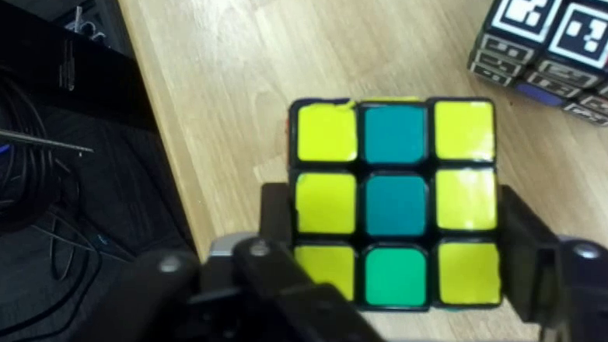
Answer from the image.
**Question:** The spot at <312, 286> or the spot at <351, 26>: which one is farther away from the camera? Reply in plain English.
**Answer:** The spot at <351, 26> is deeper.

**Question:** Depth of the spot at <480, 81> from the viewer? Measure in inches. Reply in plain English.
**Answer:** 8.7 inches, roughly.

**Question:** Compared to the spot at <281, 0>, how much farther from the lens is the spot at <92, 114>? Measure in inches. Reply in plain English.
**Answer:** Approximately 16.9 inches.

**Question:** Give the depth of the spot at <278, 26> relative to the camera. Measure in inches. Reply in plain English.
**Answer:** 9.8 inches.

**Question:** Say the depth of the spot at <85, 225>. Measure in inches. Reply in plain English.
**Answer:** 43.6 inches from the camera.

